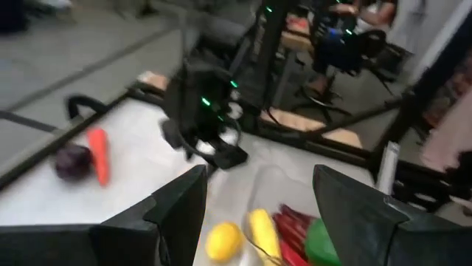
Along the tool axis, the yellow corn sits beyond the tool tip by 9 inches.
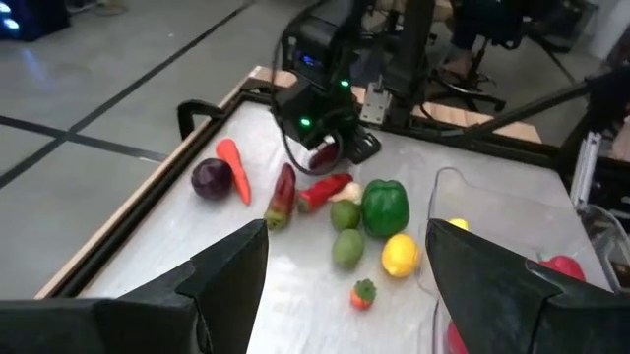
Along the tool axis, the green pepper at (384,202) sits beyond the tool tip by 13 inches.
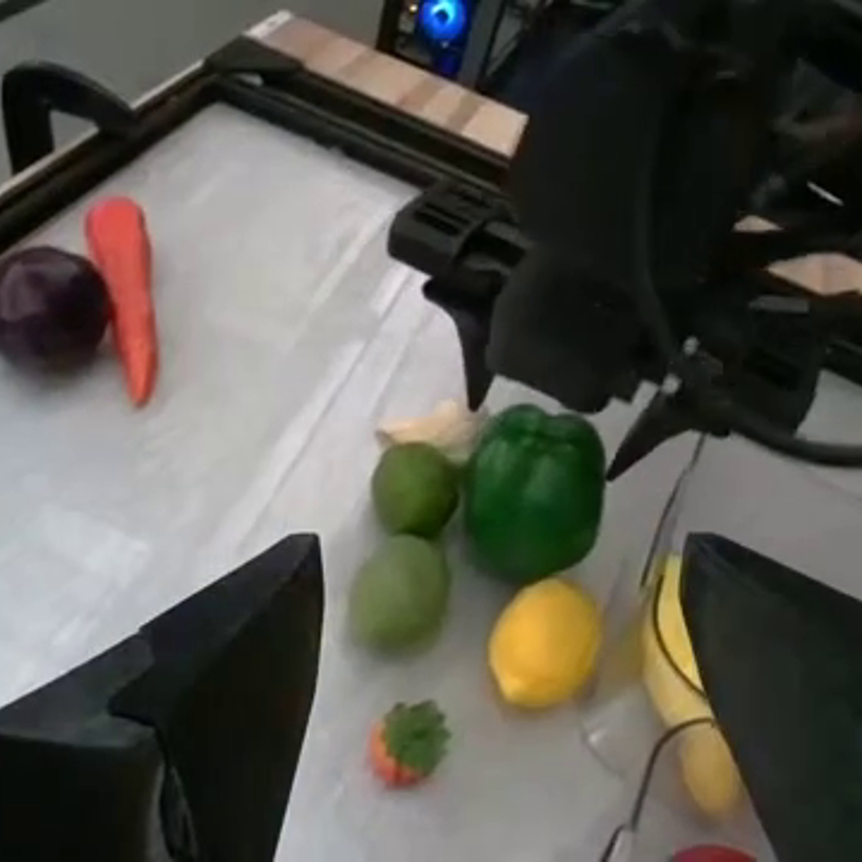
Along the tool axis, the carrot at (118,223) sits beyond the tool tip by 15 inches.
